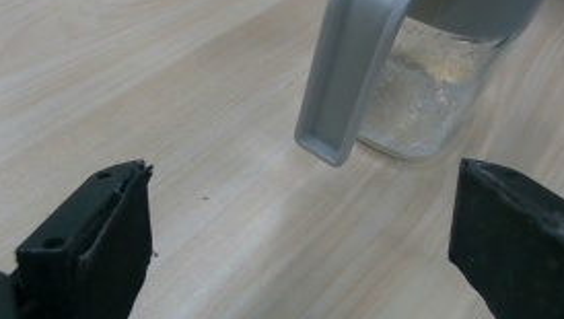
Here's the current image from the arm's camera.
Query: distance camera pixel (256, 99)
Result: 0.213 metres
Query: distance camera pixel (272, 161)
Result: 0.191 metres
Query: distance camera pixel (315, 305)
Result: 0.155 metres
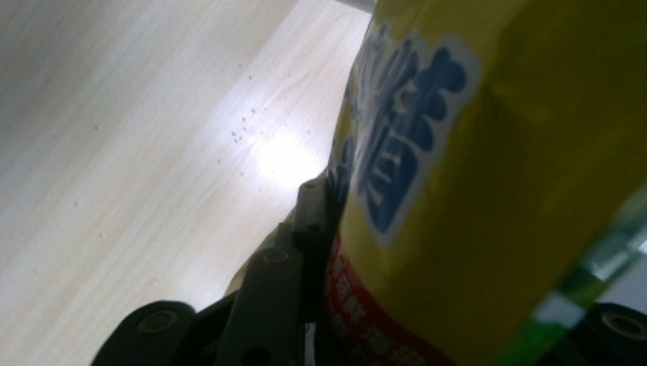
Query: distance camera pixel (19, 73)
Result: 0.137 metres
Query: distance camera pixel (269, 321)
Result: 0.062 metres
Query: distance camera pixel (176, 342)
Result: 0.061 metres
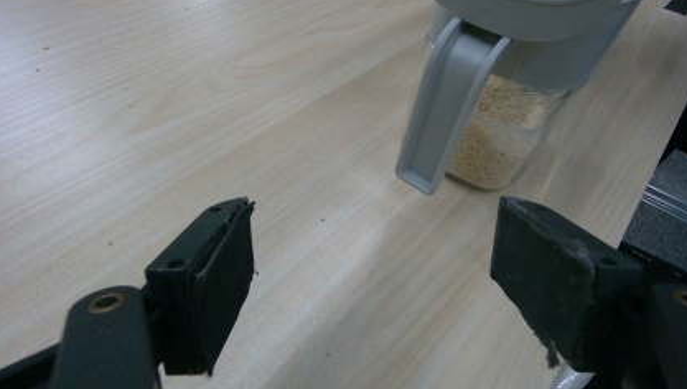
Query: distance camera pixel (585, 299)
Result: 0.068 metres
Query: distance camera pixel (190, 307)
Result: 0.064 metres
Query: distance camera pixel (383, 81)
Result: 0.254 metres
